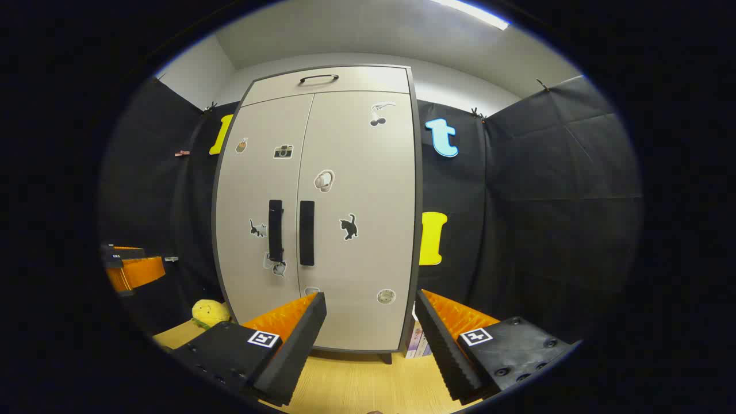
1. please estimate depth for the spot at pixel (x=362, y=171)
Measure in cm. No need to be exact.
39 centimeters
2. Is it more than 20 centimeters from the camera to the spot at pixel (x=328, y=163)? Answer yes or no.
yes
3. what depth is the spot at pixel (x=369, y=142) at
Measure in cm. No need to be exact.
39 centimeters
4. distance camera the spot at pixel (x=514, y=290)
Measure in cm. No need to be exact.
48 centimeters
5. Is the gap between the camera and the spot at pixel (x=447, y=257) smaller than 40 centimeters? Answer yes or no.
no
